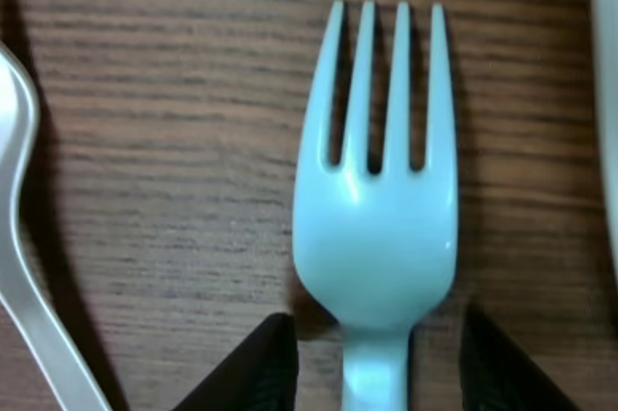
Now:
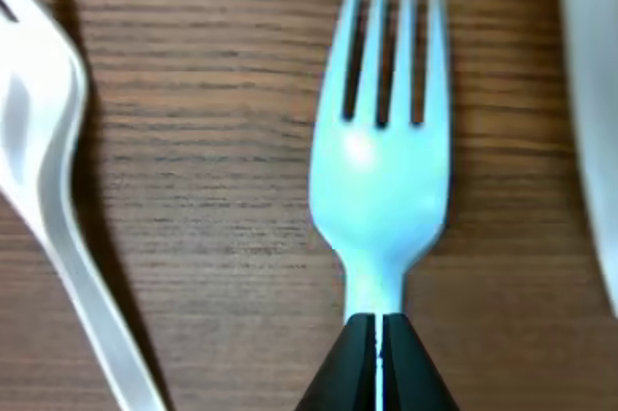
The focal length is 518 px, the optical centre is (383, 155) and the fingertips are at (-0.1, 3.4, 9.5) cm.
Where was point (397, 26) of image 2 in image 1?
[392, 54]
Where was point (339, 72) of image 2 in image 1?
[322, 107]
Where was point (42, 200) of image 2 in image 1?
out of view
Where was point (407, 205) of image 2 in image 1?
[407, 264]
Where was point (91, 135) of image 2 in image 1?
[45, 166]
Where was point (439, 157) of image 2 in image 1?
[444, 209]
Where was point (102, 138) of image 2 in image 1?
[58, 169]
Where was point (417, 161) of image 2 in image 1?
[417, 212]
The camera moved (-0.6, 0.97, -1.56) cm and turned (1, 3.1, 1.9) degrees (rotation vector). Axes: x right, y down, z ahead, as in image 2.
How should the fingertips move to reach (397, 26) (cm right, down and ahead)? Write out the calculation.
Match in image 1: (392, 54)
Lens distortion: small
Without the rotation = (392, 54) rotated by (-1, -3.1, -1.9) degrees = (361, 64)
Disparity in y = 64 - 26 = 38 px
Pixels from centre = 64 - 155 = -91 px
Depth = (focal length * move down - pixels from centre * move ahead) / disparity = (518 * 0.97 - (-91) * (-1.56)) / 38 = (502.46 - 141.96) / 38 = 360.5 / 38 = 9.5 cm
Right of the camera = (x - centre x) * depth / focal length = (397 - 383) * 9.5 / 518 = 0.3 cm
Down from the camera = (y - centre y) * depth / focal length = (26 - 155) * 9.5 / 518 = -2.4 cm
Offset = (right, down, depth) - fingertips = (0.3, -2.4, 9.5) - (-0.1, 3.4, 9.5) = (0.4, -5.8, 0.0) cm
Between the fingers? no
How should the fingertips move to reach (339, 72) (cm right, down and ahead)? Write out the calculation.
Match in image 1: (322, 107)
Lens distortion: small
Without the rotation = (322, 107) rotated by (-1, -3.1, -1.9) degrees = (292, 118)
Disparity in x = 292 - 339 = -47 px
Pixels from centre = 292 - 383 = -91 px
Depth = (focal length * move right - pixels from centre * move ahead) / disparity = (518 * (-0.6) - (-91) * (-1.56)) / (-47) = (-310.8 - 141.96) / (-47) = -452.76 / (-47) = 9.6 cm
Right of the camera = (x - centre x) * depth / focal length = (339 - 383) * 9.6 / 518 = -0.8 cm
Down from the camera = (y - centre y) * depth / focal length = (72 - 155) * 9.6 / 518 = -1.5 cm
Offset = (right, down, depth) - fingertips = (-0.8, -1.5, 9.6) - (-0.1, 3.4, 9.5) = (-0.7, -4.9, 0.1) cm
Between the fingers? no
